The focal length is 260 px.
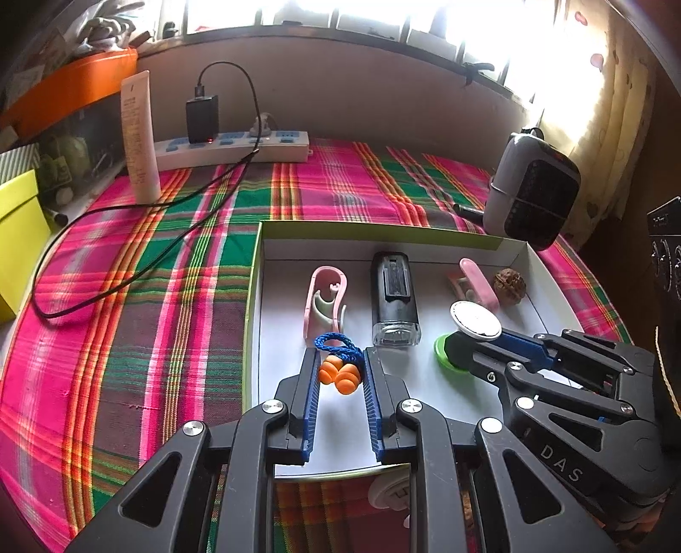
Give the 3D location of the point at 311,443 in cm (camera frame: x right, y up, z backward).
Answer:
(-0.9, -5.0, -7.4)

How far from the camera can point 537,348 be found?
0.365ft

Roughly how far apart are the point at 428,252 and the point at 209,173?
268 mm

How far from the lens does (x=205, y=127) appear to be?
10.74 inches

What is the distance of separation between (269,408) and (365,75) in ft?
1.73

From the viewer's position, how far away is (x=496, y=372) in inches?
4.04

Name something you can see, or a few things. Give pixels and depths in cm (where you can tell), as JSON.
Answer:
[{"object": "pink clip", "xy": [325, 297], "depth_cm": 15.5}, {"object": "white power strip", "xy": [232, 146], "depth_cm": 28.1}, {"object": "pink holder", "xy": [479, 280], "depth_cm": 17.1}, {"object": "walnut", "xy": [508, 285], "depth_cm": 17.8}, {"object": "blue cord", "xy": [336, 342]}, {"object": "cream tube", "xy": [138, 136], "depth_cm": 16.4}]

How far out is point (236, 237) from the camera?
0.20m

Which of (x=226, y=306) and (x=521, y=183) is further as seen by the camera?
(x=521, y=183)

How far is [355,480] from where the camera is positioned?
0.10 metres

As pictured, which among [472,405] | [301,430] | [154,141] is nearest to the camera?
[301,430]

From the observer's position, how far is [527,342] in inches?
4.60

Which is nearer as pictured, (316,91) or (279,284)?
(279,284)

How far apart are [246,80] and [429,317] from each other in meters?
0.48

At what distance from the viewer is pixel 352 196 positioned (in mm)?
266

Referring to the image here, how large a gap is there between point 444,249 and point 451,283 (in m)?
0.03

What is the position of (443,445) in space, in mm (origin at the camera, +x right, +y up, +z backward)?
(29, -43, -59)

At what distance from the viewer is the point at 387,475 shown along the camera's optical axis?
0.09 m
